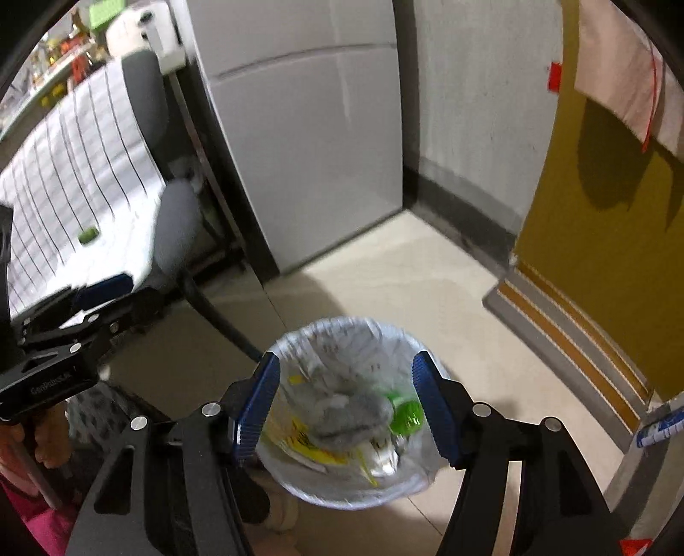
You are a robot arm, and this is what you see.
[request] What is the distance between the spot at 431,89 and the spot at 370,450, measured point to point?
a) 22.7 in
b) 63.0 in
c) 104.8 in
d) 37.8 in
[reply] d) 37.8 in
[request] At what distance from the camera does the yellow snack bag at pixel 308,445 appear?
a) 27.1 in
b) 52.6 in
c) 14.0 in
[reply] c) 14.0 in
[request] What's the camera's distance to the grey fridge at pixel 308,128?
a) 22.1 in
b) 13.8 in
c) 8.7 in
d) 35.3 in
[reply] a) 22.1 in
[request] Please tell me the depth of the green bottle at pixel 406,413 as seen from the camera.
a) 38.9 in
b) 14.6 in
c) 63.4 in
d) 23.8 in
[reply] b) 14.6 in
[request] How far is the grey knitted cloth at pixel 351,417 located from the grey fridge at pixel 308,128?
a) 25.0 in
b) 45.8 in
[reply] a) 25.0 in
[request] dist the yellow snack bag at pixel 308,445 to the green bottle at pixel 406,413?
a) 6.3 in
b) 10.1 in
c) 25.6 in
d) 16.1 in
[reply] a) 6.3 in
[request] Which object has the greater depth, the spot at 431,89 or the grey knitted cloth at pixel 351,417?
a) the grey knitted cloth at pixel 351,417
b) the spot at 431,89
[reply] b) the spot at 431,89
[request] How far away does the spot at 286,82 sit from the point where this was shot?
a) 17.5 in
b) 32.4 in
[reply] a) 17.5 in
